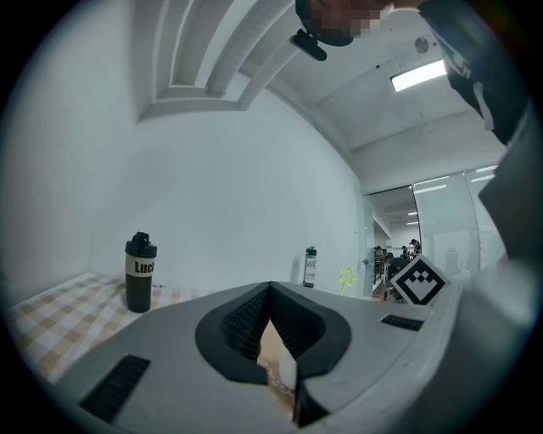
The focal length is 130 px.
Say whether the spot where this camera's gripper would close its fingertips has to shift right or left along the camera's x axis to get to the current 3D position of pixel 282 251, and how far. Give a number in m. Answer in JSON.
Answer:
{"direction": "right", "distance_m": 0.053}

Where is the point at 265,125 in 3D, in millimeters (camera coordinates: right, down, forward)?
(-48, -703, 854)

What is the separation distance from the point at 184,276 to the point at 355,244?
6.116 feet

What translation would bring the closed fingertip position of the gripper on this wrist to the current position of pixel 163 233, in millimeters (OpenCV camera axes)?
(-453, 15, 320)

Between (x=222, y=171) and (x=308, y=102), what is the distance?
79.78 inches

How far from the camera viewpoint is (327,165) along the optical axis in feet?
4.389

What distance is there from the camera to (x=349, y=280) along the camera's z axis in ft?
4.404

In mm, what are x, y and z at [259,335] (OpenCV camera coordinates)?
(-10, 89, 75)

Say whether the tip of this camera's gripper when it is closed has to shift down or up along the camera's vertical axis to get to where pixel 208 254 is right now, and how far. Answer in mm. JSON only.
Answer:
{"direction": "down", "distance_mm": 117}

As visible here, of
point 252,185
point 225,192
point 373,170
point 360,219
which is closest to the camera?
point 225,192

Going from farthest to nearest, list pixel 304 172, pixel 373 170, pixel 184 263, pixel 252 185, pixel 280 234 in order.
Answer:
pixel 373 170
pixel 304 172
pixel 280 234
pixel 252 185
pixel 184 263

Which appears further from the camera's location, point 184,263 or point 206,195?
point 206,195

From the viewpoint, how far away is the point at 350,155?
2560mm

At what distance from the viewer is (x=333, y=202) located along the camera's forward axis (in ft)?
4.211

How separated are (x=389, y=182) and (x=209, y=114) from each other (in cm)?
328.0

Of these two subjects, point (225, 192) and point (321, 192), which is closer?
point (225, 192)

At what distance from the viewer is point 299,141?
108.2 cm

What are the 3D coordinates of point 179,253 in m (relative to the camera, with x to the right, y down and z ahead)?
(-0.388, 0.151, 0.458)

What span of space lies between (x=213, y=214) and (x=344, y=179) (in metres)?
1.718

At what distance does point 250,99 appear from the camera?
0.672 metres

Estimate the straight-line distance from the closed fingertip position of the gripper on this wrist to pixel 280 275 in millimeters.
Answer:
711

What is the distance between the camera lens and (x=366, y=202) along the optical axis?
2.110m

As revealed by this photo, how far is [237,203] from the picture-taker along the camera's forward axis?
25.56 inches

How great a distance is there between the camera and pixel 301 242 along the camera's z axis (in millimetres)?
901

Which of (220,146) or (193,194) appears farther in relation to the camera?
(220,146)

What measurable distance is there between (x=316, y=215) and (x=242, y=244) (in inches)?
27.53

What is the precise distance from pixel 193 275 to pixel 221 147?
2.173 ft
